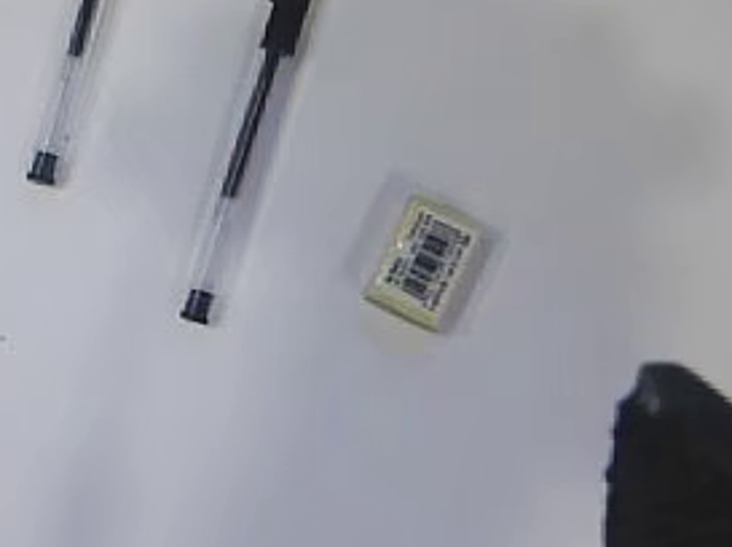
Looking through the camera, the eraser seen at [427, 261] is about 0.363 metres away.
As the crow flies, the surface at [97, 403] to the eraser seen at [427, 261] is 0.099 metres.
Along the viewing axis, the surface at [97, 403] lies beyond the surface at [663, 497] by 0.258 metres.
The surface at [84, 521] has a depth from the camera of 0.360 metres.
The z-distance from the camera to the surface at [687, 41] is 0.387 metres.
